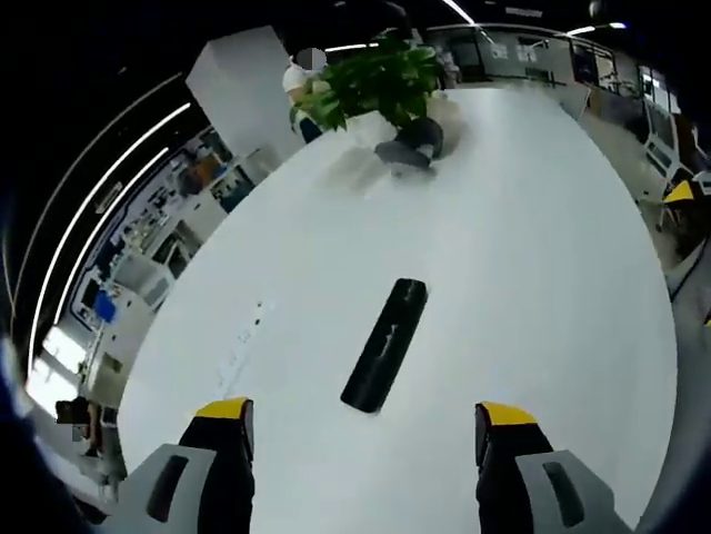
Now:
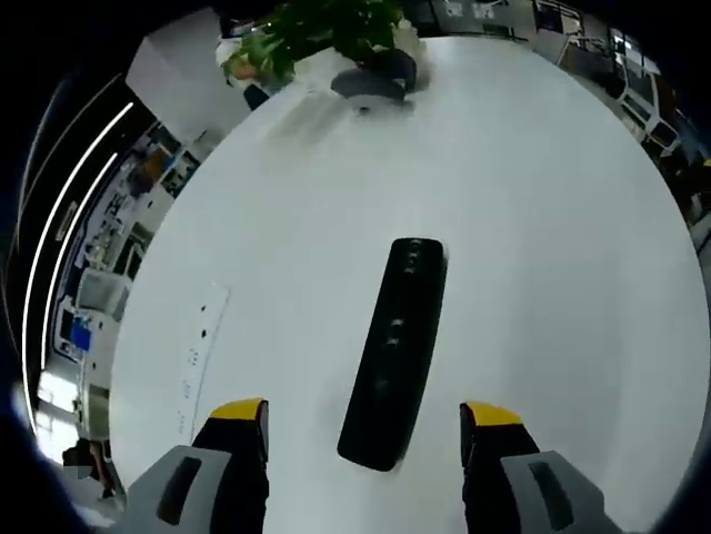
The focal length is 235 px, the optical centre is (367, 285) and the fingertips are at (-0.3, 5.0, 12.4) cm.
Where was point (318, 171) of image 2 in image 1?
[357, 219]
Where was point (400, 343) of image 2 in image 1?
[392, 338]
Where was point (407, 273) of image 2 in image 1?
[404, 299]
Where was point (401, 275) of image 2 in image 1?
[398, 300]
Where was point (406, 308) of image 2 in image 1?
[399, 319]
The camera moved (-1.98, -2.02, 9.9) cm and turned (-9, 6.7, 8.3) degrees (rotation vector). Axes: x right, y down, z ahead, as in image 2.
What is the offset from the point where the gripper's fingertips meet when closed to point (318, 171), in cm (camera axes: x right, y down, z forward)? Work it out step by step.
In image 1: (357, 219)
Lens distortion: too large to triangulate
Estimated depth ≈ 26.3 cm
Right of the camera ≈ -6.1 cm
Down from the camera ≈ -14.1 cm
Offset = (right, down, depth) - fingertips = (-6.1, -14.1, 26.3) - (-0.3, 5.0, 12.4) = (-5.8, -19.1, 13.9) cm
If I closed now, would that point be between the fingertips? no
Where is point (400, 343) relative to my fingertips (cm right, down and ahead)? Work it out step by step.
In image 1: (392, 338)
Lens distortion: small
With the camera's turn undone = (392, 338) rotated by (9, -6.7, -8.3) degrees = (369, 298)
Disparity in y = 298 - 343 = -45 px
Pixels from centre = 298 - 285 = 13 px
Depth = (focal length · move down - pixels from centre · move ahead) / disparity = (235 · (-2.02) - 13 · 9.9) / (-45) = (-474.7 - 128.7) / (-45) = -603.4 / (-45) = 13.4 cm
Right of the camera = (x - centre x) · depth / focal length = (400 - 367) · 13.4 / 235 = 1.9 cm
Down from the camera = (y - centre y) · depth / focal length = (343 - 285) · 13.4 / 235 = 3.3 cm
Offset = (right, down, depth) - fingertips = (1.9, 3.3, 13.4) - (-0.3, 5.0, 12.4) = (2.2, -1.7, 1.0) cm
If I closed now, would that point be between the fingertips? maybe
